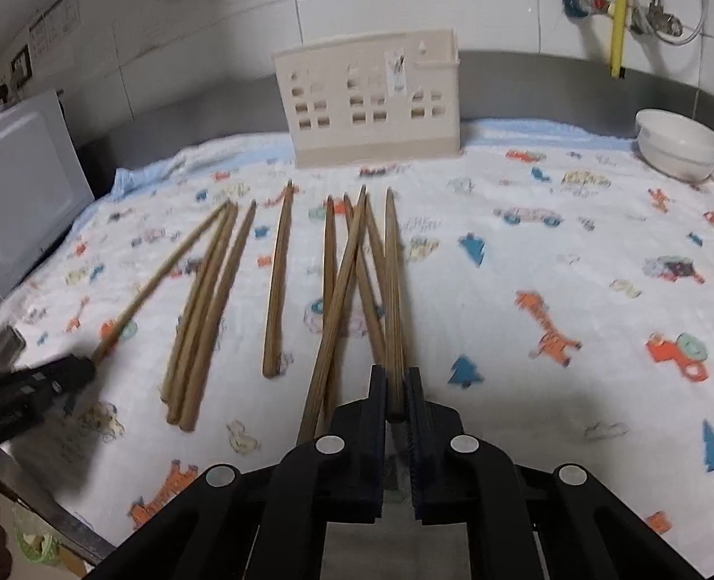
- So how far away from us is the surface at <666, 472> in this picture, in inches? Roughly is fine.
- 4 inches
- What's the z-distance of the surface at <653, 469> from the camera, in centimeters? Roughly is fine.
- 10 centimeters
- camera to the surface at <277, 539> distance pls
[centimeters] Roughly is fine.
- 5 centimeters
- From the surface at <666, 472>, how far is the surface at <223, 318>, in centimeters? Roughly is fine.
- 26 centimeters
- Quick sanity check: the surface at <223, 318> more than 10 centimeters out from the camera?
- yep
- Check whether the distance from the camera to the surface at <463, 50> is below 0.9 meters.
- yep
